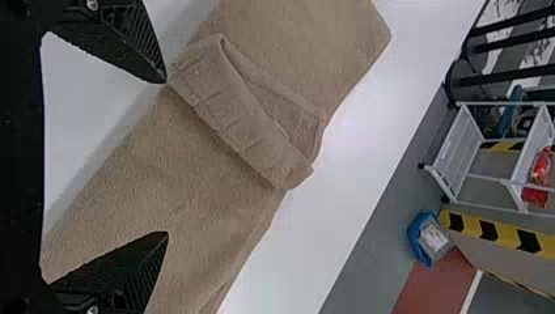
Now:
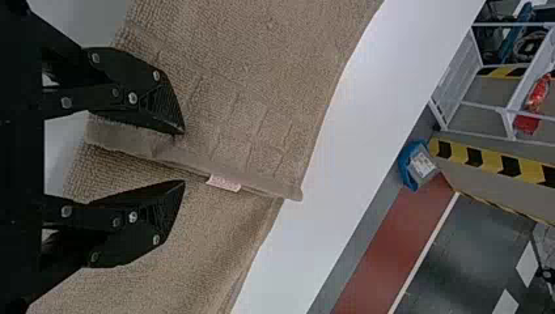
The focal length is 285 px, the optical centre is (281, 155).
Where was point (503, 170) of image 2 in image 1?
[521, 245]
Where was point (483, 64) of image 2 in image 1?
[484, 139]
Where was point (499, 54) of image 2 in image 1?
[498, 129]
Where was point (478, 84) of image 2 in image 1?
[482, 157]
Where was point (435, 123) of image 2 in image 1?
[443, 195]
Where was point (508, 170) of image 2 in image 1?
[527, 245]
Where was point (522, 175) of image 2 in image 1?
[543, 252]
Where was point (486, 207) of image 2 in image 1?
[516, 290]
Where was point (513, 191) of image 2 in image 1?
[539, 270]
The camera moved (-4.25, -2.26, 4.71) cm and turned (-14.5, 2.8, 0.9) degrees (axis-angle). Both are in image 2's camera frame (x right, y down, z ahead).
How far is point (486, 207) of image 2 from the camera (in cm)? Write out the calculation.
Match in image 1: (516, 290)
Lens distortion: small
With the camera's turn undone = (516, 290) rotated by (14.5, -2.8, -0.9) degrees = (478, 203)
Parallax in x = 478 - 486 = -8 px, too small to triangulate
Depth ≈ 313.5 cm
